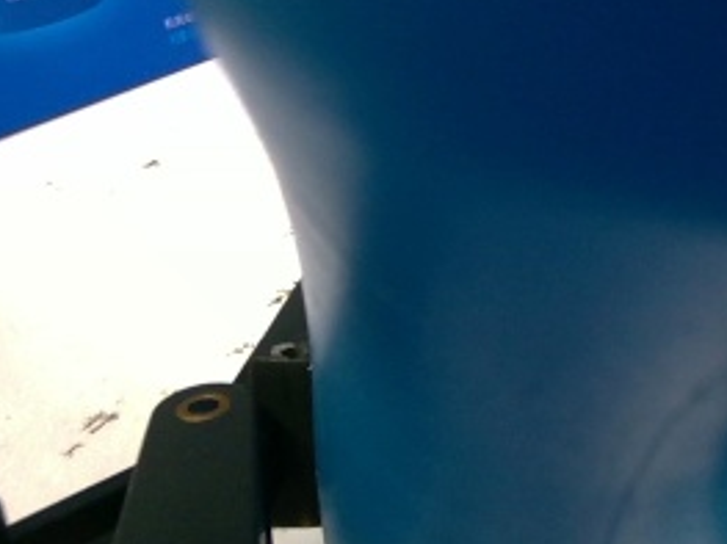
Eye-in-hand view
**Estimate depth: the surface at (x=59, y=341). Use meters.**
0.207

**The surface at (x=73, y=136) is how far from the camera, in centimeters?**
31.5

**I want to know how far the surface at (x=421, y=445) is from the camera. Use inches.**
2.5

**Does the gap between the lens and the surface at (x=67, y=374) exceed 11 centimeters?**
Yes.

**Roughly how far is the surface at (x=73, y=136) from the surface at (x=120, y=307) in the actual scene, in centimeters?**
14.0

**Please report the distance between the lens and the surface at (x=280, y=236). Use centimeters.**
24.1

